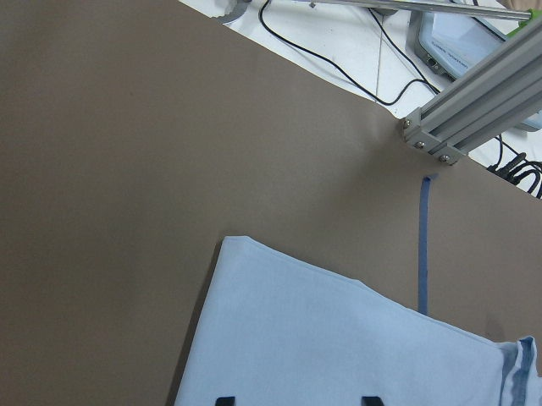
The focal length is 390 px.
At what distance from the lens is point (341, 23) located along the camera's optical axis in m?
0.630

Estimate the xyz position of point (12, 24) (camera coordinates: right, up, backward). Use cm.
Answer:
(-17.9, 12.6, -27.1)

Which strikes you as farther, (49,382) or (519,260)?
(519,260)

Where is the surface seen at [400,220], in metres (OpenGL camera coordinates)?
(0.119, -0.014, -0.361)

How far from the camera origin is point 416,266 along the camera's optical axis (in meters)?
0.347

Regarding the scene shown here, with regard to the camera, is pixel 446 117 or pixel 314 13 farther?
pixel 314 13

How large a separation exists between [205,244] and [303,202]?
3.62 inches

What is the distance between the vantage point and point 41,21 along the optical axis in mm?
281

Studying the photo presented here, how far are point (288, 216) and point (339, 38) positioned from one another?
41.6 cm

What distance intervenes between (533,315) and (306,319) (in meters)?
0.262

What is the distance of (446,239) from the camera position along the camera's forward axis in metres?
0.378

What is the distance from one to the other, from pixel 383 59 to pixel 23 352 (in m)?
0.624

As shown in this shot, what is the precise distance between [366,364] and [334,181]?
14.9 centimetres

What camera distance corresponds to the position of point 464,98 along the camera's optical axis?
1.131 feet

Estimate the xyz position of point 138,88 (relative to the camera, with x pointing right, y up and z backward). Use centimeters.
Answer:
(-9.9, 8.8, -29.5)

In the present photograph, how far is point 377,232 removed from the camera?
1.124 feet

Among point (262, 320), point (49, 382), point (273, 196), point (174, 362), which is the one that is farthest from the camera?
point (273, 196)

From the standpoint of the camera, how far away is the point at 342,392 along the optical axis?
27.1 cm

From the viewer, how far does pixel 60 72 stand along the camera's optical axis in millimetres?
272

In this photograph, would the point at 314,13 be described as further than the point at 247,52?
Yes

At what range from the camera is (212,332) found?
0.248 metres

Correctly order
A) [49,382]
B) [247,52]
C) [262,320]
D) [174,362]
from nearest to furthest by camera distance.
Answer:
[49,382] < [174,362] < [262,320] < [247,52]

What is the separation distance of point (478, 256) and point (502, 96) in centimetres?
15.5
